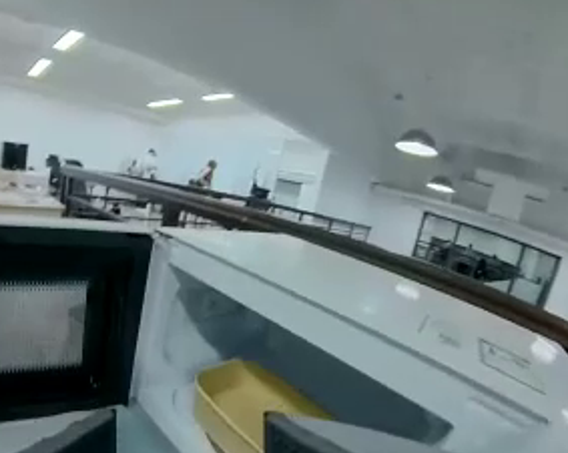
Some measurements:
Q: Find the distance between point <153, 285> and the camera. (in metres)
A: About 0.305m from the camera.
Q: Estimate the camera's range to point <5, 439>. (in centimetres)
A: Roughly 18.8cm from the viewpoint.
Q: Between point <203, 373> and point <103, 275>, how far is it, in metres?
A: Approximately 0.166m.
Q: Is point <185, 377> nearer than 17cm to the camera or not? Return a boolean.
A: False
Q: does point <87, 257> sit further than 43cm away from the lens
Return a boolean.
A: False
